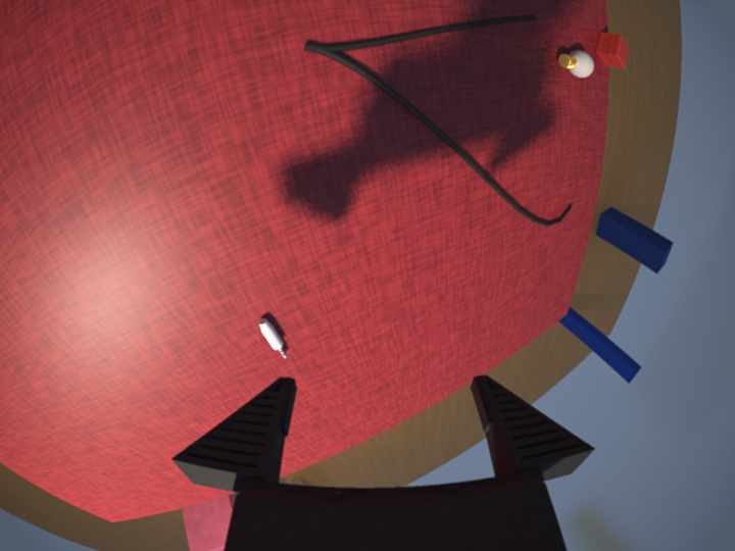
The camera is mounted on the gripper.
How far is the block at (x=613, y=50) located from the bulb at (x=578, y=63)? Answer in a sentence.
The actual distance between the block at (x=613, y=50) and the bulb at (x=578, y=63) is close to 0.071 meters.
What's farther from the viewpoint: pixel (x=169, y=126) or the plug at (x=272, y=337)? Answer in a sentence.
Ranking pixel (x=169, y=126) and the plug at (x=272, y=337) by depth, the farther comes out as the plug at (x=272, y=337).
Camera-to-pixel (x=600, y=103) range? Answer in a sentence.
Along the camera's viewing axis, pixel (x=600, y=103) is 0.229 meters out.
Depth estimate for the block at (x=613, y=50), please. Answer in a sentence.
The distance from the camera to the block at (x=613, y=50) is 0.175 meters.
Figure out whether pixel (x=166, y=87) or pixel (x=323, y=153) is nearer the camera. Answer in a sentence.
Comparing pixel (x=323, y=153) and pixel (x=166, y=87), the smaller distance from the camera belongs to pixel (x=166, y=87).
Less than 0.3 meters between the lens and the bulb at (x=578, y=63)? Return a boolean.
True
